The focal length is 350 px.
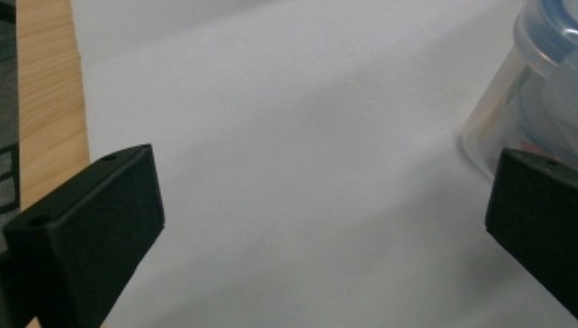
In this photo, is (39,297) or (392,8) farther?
(392,8)

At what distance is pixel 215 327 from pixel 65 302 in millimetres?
60

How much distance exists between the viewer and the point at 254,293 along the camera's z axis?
0.118 m

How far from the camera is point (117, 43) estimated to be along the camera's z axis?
17.8cm

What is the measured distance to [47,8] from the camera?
0.195 meters

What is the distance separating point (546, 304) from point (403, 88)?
0.320 ft

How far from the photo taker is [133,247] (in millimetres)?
83

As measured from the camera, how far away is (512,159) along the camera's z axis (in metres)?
0.082

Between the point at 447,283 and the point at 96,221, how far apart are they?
0.106 meters

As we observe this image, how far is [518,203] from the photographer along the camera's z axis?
0.080 meters

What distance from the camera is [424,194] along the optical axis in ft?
0.432

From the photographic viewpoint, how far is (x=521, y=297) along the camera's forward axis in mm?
112

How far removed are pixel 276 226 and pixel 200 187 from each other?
0.034 m

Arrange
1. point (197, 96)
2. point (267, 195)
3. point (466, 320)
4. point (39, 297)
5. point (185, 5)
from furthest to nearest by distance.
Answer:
point (185, 5), point (197, 96), point (267, 195), point (466, 320), point (39, 297)

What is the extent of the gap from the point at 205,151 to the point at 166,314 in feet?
0.204

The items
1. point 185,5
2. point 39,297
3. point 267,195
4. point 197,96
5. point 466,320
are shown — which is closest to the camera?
point 39,297

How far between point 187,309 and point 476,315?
0.094 metres

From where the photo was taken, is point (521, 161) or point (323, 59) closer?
point (521, 161)

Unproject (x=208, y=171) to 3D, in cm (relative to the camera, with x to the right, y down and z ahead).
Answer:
(-3.2, 0.3, 14.1)

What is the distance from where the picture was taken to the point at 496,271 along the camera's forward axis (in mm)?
117

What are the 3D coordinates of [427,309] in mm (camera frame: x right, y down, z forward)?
(45, 47, 112)

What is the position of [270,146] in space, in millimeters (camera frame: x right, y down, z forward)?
(-7, -7, 145)

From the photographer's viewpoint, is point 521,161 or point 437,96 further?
point 437,96
